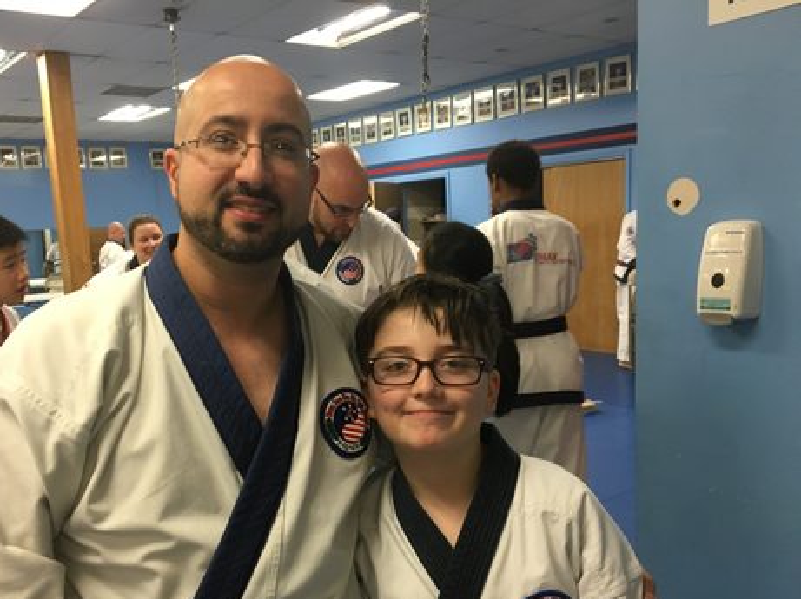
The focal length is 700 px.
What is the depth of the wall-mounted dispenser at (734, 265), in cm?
160.0
